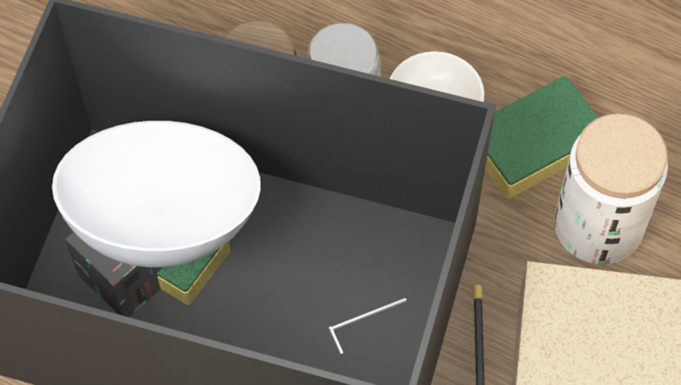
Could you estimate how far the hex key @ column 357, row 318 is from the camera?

4.7 ft

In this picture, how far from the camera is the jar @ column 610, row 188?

4.3 ft

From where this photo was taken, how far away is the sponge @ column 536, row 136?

4.8 ft

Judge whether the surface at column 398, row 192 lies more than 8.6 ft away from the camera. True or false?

false

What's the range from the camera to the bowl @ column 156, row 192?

4.6 ft

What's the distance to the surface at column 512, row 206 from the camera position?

4.9 ft

